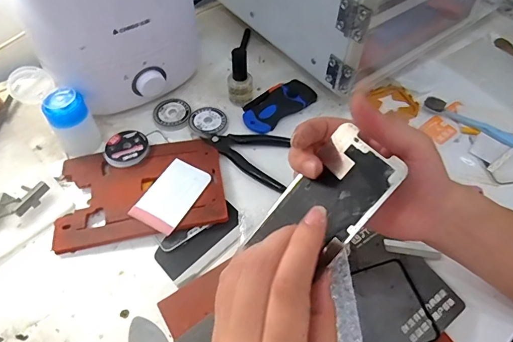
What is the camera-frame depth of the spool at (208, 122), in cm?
47.4
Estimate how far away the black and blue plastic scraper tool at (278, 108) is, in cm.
49.6
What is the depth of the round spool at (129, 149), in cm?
43.6
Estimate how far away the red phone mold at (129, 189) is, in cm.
41.1
